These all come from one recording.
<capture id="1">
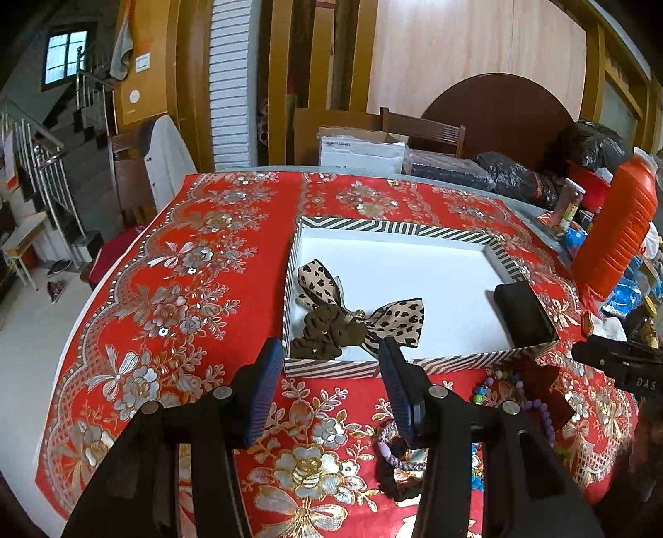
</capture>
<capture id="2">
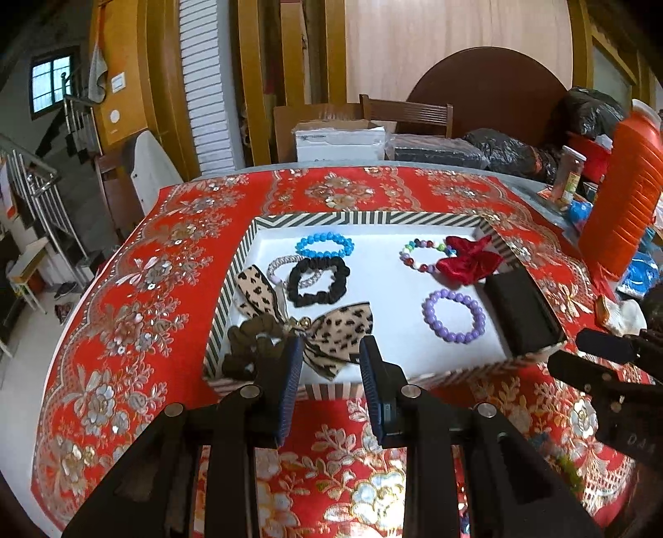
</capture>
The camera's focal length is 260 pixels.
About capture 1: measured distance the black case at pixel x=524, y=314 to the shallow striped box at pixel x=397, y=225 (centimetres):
22.4
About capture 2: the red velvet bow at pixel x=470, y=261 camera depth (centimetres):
27.5
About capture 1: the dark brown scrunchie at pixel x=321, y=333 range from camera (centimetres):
22.1
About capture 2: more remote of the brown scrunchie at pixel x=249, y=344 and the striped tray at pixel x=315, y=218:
striped tray
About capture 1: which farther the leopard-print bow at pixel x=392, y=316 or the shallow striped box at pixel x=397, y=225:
shallow striped box
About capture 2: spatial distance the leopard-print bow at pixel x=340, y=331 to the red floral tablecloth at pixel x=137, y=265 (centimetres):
34.9
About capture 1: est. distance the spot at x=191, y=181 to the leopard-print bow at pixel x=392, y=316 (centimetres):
58.0
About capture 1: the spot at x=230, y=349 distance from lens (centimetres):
23.7
